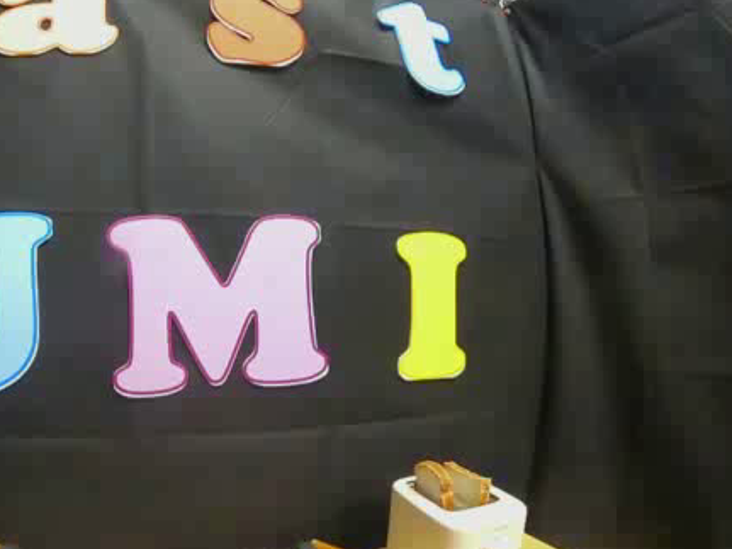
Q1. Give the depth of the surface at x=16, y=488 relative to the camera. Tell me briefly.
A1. Estimated at 60.2 centimetres.

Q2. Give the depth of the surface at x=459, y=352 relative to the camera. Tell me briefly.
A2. Estimated at 103.0 centimetres.

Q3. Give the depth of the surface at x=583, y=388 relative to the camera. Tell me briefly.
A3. Estimated at 112.6 centimetres.

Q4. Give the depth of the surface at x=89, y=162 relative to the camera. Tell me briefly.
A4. Estimated at 74.1 centimetres.

